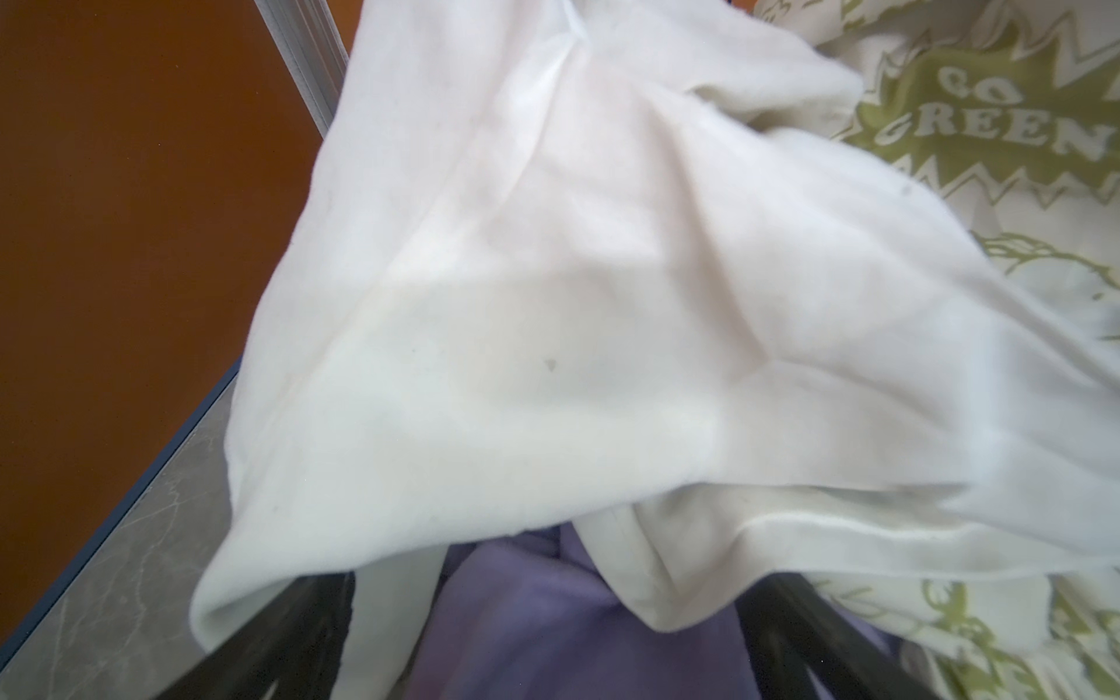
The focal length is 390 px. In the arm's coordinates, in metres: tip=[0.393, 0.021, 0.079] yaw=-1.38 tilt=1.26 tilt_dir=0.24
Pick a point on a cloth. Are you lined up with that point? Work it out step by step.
Cloth: pixel (532, 611)
Going straight down, the gripper lands at: (553, 595)
Error right in the picture ≈ -0.007 m
Error up in the picture ≈ -0.003 m
Picture right, in the arm's axes = (cos(yaw), sin(yaw)) = (cos(-1.38), sin(-1.38)) = (0.190, -0.982)
Picture up, in the arm's axes = (-sin(yaw), cos(yaw)) = (0.982, 0.190)
Move = error right · picture right + error up · picture up = -0.007 · (0.190, -0.982) + (-0.003) · (0.982, 0.190) = (-0.004, 0.006) m
Target = tip + move = (0.393, 0.021) + (-0.004, 0.006) = (0.389, 0.027) m
Length of the move = √((-0.004)² + 0.006²) = 0.007 m
Lined up (within 0.02 m)? 0.007 < 0.02, so yes
